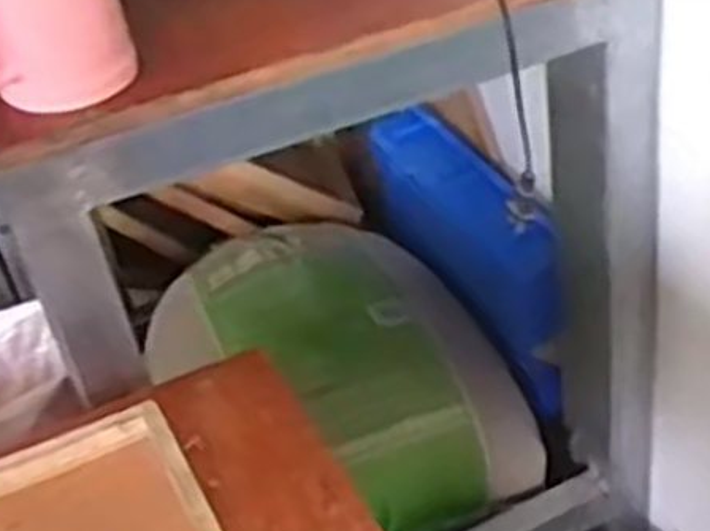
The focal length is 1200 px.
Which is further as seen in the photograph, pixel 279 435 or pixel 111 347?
pixel 111 347

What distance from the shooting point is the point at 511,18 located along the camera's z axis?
86.6 centimetres

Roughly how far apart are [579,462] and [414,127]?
1.385 ft

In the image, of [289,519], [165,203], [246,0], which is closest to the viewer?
[289,519]

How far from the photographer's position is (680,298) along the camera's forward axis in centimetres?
108.3

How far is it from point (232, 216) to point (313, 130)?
2.541 ft

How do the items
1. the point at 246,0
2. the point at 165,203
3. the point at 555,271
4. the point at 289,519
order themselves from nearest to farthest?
the point at 289,519 → the point at 246,0 → the point at 555,271 → the point at 165,203

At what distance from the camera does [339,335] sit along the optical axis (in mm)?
1194

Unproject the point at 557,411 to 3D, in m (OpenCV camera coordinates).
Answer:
(0.217, 0.157, 1.268)

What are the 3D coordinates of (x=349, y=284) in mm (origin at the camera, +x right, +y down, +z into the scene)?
(-4, 21, 1313)

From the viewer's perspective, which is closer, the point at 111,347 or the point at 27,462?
the point at 27,462

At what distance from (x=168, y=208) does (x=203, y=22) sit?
0.732 m

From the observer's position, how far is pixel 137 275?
159.5cm

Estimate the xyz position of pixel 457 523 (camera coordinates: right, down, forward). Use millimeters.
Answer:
(106, 269, 1235)

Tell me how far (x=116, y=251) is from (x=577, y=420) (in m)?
0.672

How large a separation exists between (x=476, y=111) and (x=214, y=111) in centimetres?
54.0

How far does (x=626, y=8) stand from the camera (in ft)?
2.975

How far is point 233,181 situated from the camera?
5.159 ft

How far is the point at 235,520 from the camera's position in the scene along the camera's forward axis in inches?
30.98

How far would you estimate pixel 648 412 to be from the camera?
1.176 meters

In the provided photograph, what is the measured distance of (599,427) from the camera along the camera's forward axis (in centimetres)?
122.4

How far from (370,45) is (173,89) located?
13.3cm

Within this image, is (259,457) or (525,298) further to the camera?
(525,298)
